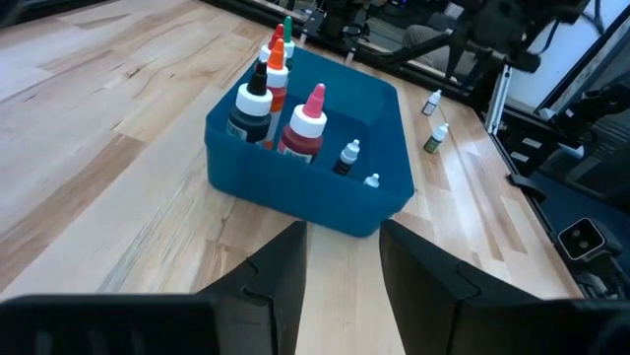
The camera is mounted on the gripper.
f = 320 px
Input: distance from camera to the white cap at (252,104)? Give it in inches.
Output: It's 9.8 inches away.
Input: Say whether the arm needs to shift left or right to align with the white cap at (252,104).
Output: The white cap at (252,104)? left.
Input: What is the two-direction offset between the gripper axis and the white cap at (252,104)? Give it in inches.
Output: The gripper should go 2.4 inches left and 1.1 inches up.
